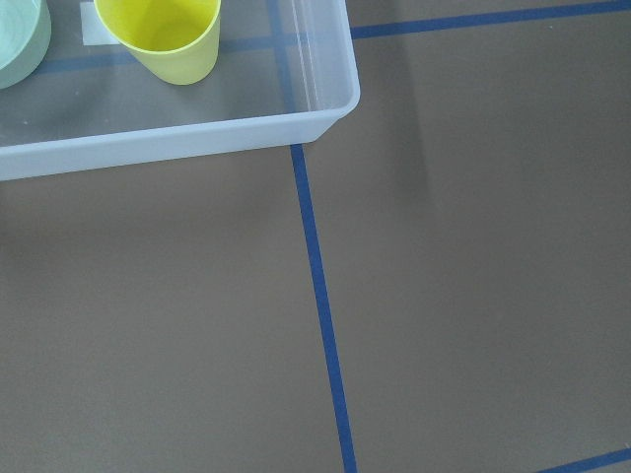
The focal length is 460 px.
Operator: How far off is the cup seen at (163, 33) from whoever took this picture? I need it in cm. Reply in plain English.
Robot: The camera sees the cup seen at (163, 33) at a depth of 35.9 cm.
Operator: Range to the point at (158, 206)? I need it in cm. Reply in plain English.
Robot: The point at (158, 206) has a depth from the camera of 35.4 cm.
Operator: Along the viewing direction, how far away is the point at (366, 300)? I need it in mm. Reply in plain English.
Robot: The range from the camera to the point at (366, 300) is 372 mm.
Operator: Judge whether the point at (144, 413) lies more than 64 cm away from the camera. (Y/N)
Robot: N
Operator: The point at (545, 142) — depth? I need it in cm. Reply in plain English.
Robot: From where the picture was taken, the point at (545, 142) is about 39.8 cm away.
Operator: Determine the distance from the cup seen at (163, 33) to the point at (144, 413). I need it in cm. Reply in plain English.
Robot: Measured in 3D, the distance from the cup seen at (163, 33) to the point at (144, 413) is 29.3 cm.
